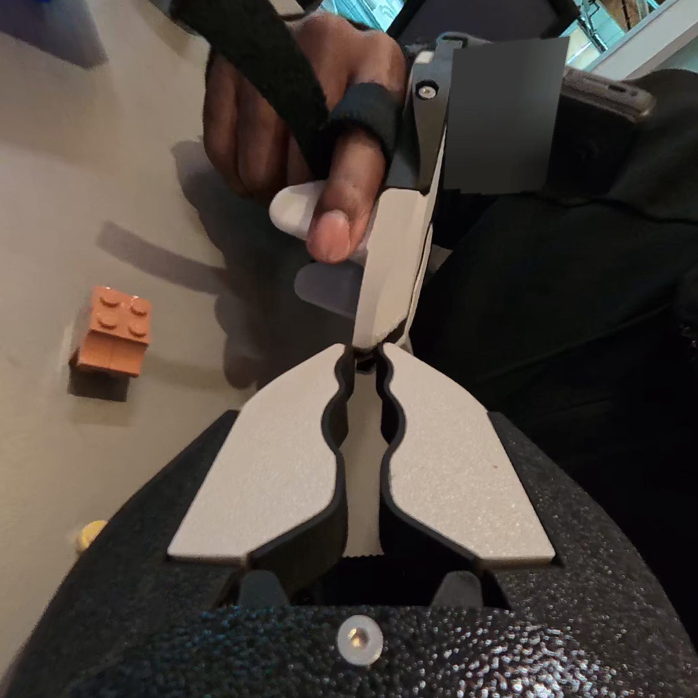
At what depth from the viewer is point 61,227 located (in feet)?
0.48

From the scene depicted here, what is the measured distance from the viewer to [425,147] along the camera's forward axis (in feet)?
0.44

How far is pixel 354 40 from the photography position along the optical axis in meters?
0.16

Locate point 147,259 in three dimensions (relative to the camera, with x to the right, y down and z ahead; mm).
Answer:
(-83, -36, 166)

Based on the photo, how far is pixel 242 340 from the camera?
7.17 inches

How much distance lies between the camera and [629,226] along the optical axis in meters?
0.25

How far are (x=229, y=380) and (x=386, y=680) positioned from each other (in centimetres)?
13.9

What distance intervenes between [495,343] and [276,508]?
0.803ft

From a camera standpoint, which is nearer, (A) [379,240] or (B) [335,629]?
(B) [335,629]

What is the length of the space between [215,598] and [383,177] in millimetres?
136

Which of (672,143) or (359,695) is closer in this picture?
(359,695)

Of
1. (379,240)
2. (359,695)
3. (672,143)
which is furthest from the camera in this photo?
(672,143)

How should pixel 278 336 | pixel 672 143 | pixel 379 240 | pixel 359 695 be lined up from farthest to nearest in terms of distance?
pixel 672 143 > pixel 278 336 > pixel 379 240 > pixel 359 695

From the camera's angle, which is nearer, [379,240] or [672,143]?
[379,240]

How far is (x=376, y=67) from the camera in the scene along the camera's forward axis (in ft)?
0.52

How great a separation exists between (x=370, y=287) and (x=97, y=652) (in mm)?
109

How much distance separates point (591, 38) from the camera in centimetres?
446.7

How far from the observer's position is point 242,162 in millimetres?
176

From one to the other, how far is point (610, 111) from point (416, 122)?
94mm

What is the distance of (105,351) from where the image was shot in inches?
4.64

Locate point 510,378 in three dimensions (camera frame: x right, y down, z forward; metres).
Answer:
(0.114, 0.022, 0.263)

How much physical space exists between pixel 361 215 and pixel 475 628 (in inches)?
4.75

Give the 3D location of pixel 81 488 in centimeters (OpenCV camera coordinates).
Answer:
(-7.8, 4.1, 11.2)
